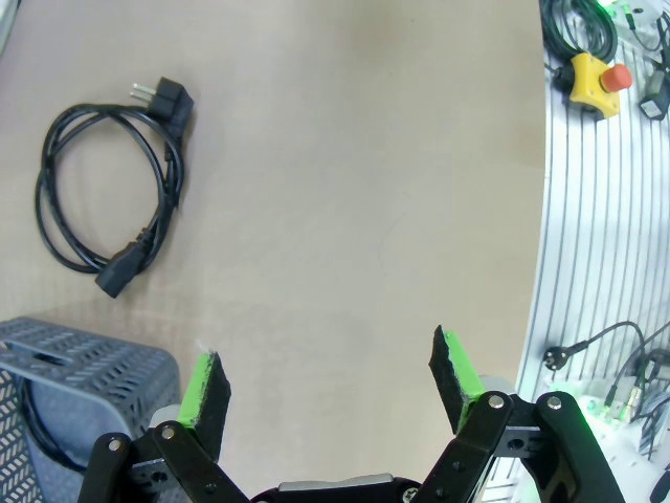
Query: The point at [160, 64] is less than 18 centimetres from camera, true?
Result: nope
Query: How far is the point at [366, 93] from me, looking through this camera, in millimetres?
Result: 299 millimetres
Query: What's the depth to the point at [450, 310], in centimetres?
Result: 31.7 centimetres
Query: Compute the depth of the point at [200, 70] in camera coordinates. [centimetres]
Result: 28.7 centimetres
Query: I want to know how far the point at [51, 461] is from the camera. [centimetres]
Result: 29.5 centimetres
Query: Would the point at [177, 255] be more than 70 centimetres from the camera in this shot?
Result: nope
